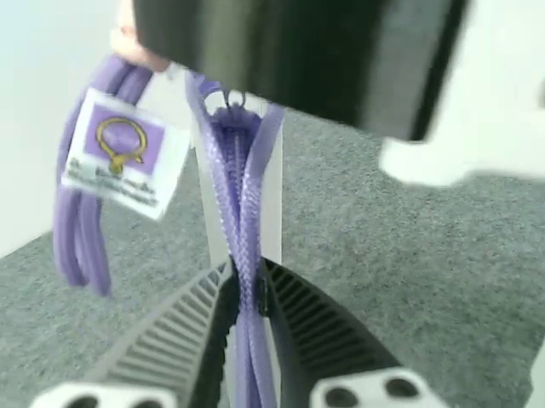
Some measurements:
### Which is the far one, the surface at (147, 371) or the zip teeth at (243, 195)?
The zip teeth at (243, 195).

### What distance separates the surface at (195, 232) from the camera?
43 cm.

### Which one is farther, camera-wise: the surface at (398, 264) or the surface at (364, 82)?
The surface at (398, 264).

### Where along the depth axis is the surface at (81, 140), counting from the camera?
11 cm.

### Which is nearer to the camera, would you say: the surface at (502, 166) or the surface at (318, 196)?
The surface at (502, 166).

